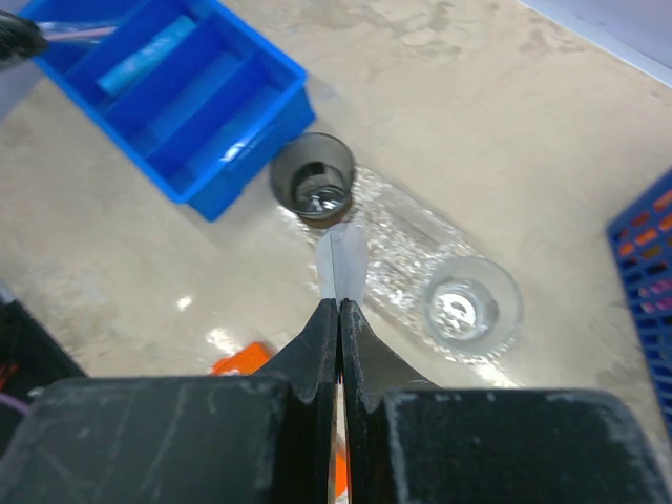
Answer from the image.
Q: Need depth of pixel (544, 48) from the camera.
A: Approx. 50.8 cm.
Q: What distance separates pixel (133, 386) from the camera?
A: Approx. 3.4 cm.
Q: Quick sanity check: pixel (437, 104) more than 32 cm out from the camera? Return a boolean.
A: True
Q: ok so pixel (35, 447) and pixel (603, 27), which one is further away from the camera in this shot
A: Pixel (603, 27).
Q: Please tell me the depth of pixel (574, 170) as seen from the camera.
A: Approx. 47.2 cm.
